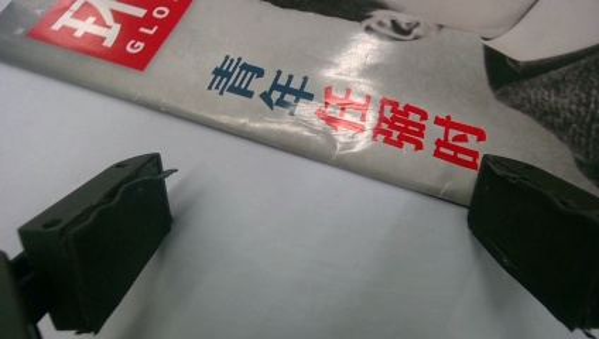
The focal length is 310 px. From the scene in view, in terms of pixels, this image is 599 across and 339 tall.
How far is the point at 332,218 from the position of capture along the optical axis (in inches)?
3.80

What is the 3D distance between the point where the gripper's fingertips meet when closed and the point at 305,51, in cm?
4.9

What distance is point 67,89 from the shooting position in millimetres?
114

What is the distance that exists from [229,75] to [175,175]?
0.04 meters

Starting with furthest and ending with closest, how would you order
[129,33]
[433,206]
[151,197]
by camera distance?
[129,33] > [433,206] > [151,197]

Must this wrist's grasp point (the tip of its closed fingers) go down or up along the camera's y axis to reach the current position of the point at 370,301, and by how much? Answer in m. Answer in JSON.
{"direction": "down", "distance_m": 0.036}

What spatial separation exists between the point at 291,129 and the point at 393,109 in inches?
1.45

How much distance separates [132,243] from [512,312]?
10.3cm

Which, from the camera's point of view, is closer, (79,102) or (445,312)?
(445,312)

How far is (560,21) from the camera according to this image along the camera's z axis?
12.6 centimetres

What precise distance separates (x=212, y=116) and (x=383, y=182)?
0.06 m

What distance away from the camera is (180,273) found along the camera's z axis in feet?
0.30

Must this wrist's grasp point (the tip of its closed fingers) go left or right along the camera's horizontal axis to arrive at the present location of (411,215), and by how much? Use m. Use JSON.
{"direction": "right", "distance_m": 0.026}

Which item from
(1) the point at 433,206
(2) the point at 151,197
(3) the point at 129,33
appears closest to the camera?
(2) the point at 151,197

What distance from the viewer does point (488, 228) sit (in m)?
0.08

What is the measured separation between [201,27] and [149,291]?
9.9cm

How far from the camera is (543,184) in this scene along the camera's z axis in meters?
0.07

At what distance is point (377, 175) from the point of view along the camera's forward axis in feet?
0.33

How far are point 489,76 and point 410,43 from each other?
3.2 cm

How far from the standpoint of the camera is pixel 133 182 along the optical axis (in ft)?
0.23

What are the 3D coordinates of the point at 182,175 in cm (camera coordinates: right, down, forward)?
(-3.9, 0.2, 10.1)

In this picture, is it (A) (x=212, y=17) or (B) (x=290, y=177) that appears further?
(A) (x=212, y=17)

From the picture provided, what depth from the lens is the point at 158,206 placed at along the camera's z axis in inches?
3.14

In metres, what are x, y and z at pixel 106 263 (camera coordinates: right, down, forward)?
(-0.039, 0.019, 0.061)

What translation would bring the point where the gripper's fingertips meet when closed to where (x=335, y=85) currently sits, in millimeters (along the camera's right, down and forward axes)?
(3, -33, 1)

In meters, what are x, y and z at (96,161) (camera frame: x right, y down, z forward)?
(-0.069, -0.003, 0.103)
